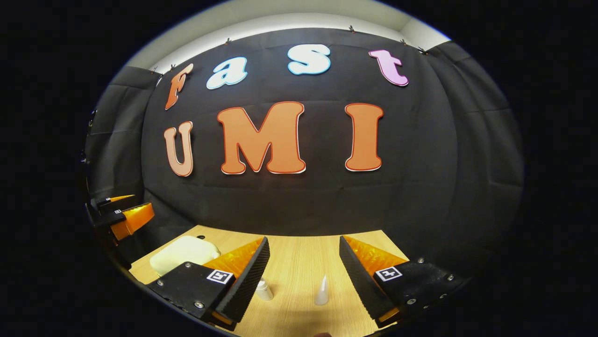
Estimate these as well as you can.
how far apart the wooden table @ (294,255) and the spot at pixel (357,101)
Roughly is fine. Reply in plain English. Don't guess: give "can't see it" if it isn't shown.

The distance of the wooden table @ (294,255) from the spot at pixel (357,101) is about 750 mm.

